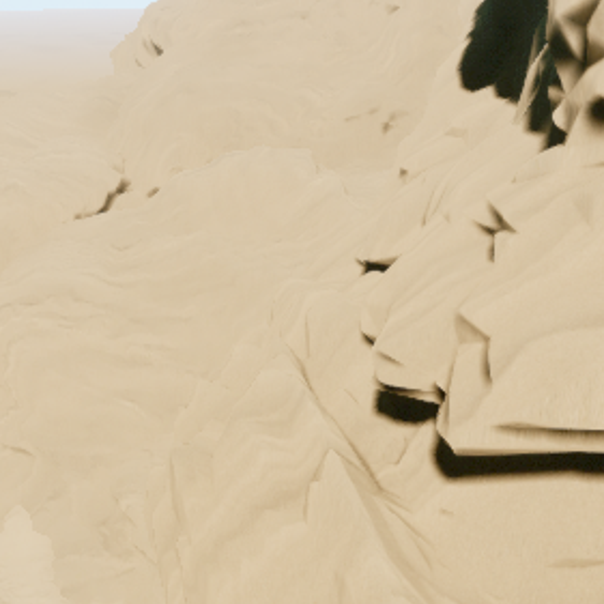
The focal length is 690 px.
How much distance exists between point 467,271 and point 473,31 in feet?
33.1

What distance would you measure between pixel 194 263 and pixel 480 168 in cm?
2114

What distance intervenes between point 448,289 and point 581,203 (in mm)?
1830

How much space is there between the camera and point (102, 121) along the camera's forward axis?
4524 cm

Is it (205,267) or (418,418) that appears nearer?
(418,418)

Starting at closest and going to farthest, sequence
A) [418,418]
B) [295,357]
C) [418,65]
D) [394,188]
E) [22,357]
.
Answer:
[418,418], [295,357], [394,188], [22,357], [418,65]

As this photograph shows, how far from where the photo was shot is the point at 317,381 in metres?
11.9

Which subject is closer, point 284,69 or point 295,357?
point 295,357

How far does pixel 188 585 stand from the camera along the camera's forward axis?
11019 millimetres

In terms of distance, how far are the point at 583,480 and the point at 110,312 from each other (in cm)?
2381

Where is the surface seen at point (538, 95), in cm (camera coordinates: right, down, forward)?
(349, -316, 1048)

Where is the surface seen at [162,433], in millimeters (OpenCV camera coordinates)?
(-5680, 4978, 28161)

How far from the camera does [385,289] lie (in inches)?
408

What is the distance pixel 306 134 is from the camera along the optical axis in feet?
125

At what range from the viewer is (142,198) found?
38075mm

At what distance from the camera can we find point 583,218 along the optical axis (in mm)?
8049

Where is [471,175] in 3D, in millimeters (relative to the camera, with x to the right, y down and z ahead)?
(2500, -1984, 10604)

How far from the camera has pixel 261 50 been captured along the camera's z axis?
3984 cm

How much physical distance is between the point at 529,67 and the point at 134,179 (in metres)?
29.9

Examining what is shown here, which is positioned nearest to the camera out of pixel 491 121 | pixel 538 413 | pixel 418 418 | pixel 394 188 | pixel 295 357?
pixel 538 413

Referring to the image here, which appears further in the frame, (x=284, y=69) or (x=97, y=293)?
(x=284, y=69)

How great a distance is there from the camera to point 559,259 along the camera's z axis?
789cm

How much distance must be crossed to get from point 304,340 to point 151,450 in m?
16.7
